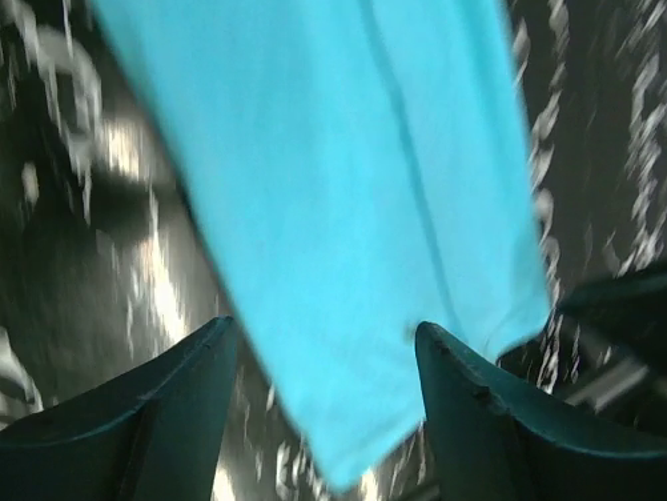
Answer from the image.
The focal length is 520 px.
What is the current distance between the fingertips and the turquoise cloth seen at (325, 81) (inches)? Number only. 5.7
